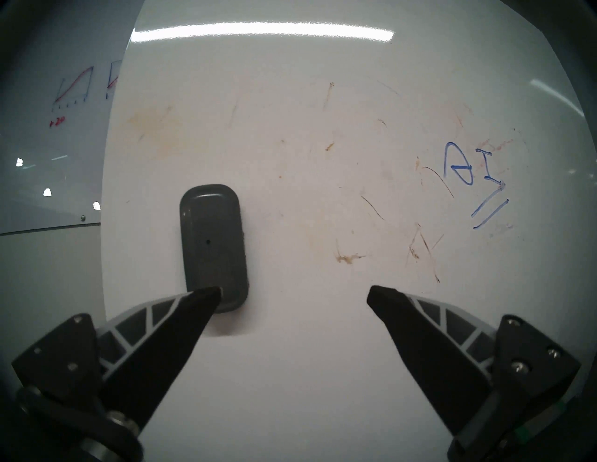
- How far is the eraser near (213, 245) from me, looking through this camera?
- 22 centimeters
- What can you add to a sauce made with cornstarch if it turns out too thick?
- A little water or stock
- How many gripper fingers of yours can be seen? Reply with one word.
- Two
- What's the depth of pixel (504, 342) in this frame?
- 5 centimeters
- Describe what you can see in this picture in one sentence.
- A dark grey rounded block lies on a glossy white surface with blue handwriting and brownish marks, with black gripper fingers in the foreground.
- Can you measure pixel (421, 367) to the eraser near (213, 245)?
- 20 centimeters
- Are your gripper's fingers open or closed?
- Open
